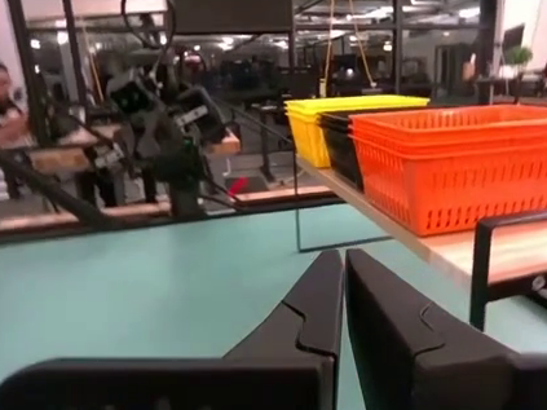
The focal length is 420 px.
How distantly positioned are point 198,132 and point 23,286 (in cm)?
29.4

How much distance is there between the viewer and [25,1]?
2.395m

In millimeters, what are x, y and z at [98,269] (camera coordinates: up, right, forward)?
(-88, -235, 595)

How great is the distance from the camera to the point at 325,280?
8.5 centimetres

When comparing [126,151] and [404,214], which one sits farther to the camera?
[126,151]

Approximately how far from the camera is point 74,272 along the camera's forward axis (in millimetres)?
592

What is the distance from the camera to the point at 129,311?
482 millimetres

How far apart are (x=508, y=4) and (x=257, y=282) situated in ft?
12.864

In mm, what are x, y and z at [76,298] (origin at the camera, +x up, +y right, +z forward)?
(-110, -230, 518)

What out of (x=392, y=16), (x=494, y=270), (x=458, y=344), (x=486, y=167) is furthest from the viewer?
(x=392, y=16)

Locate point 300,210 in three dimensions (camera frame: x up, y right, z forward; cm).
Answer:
(-0.9, 5.2, 77.9)

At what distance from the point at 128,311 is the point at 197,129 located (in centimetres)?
25.1

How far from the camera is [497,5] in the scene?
3.401 metres

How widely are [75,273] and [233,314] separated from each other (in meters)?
0.257

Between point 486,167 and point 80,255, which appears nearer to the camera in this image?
point 486,167

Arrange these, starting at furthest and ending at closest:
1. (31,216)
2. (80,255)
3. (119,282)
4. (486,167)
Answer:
1. (31,216)
2. (80,255)
3. (119,282)
4. (486,167)

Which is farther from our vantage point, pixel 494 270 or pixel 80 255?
pixel 80 255

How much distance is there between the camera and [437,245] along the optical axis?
0.263 meters

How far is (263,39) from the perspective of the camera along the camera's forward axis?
348.9 centimetres

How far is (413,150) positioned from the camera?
258mm

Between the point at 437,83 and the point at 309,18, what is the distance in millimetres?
1294

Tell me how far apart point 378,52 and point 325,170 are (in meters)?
3.632

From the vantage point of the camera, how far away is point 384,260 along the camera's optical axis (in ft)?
1.802
